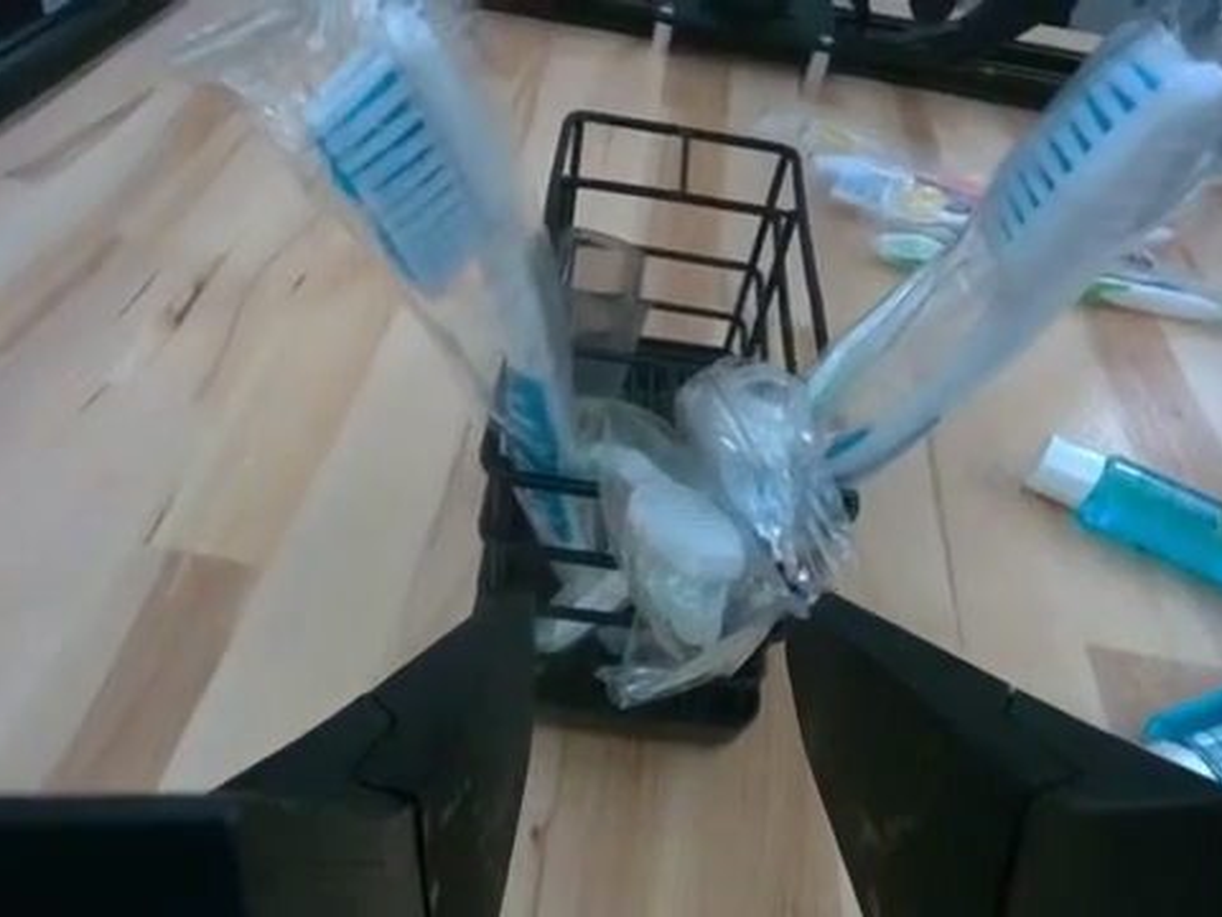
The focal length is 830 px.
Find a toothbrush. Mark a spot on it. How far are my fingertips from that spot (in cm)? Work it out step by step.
Where the fingertips would meet: at (672, 610), depth: about 11.0 cm
Toothbrush: at (1108, 164), depth: about 8.5 cm
Ahead = object depth - fingertip depth = 8.5 - 11.0 = -2.5 cm
Right of the fingertips: about 4.4 cm
Down from the fingertips: about -5.1 cm
Straight-line distance = sqrt(ahead^2 + right^2 + down^2) = sqrt((-2.5)^2 + 4.4^2 + (-5.1)^2) = 7.2 cm
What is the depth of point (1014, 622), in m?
0.273
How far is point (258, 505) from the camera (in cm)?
26.9
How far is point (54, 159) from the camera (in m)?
0.387
